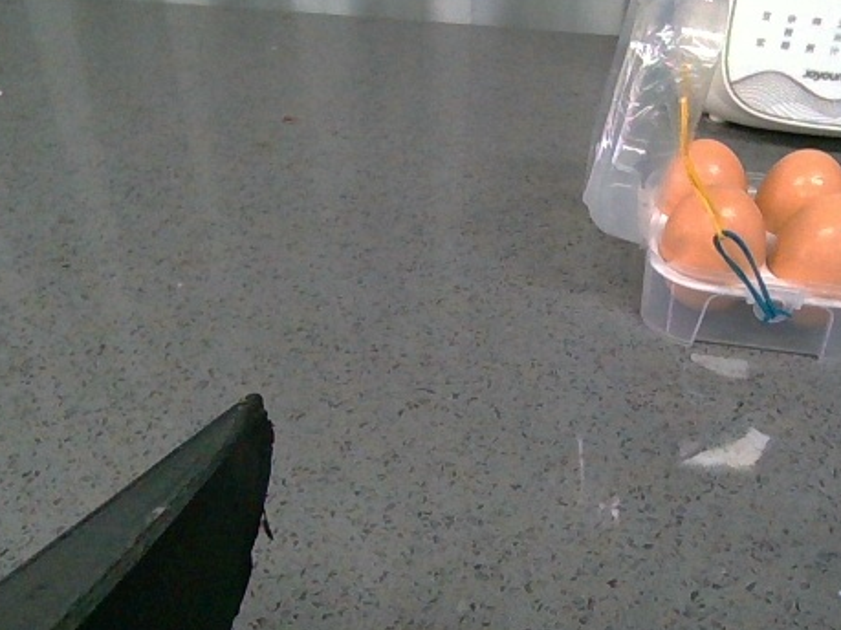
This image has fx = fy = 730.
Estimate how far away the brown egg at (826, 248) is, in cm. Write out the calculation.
True size ≈ 3.9 cm
Edge pixels: (825, 285), (829, 195)
Apparent size = sqrt((829 - 825)^2 + (285 - 195)^2) = 90 px
Distance from the camera = focal length * true size / apparent size = 730 * 3.9 / 90 = 31.6 cm
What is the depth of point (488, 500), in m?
0.240
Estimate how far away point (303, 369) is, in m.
0.291
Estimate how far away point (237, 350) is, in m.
0.299
